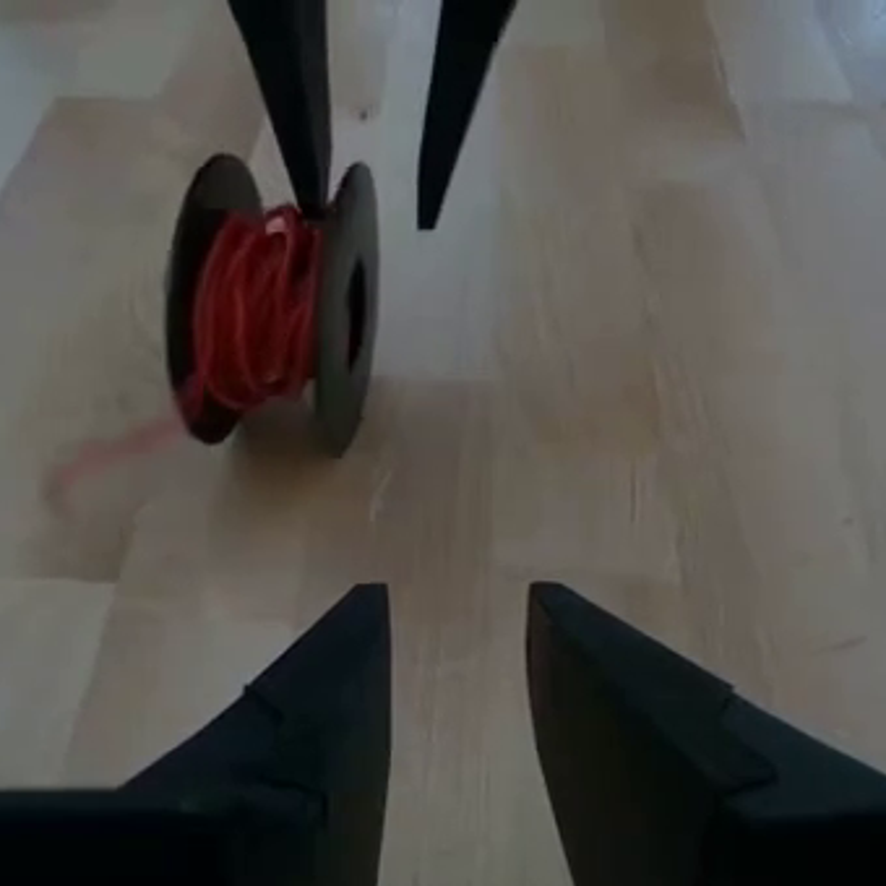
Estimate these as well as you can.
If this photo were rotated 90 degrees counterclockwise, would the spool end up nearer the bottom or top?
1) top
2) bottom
2)

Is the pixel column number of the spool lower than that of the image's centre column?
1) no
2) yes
2)

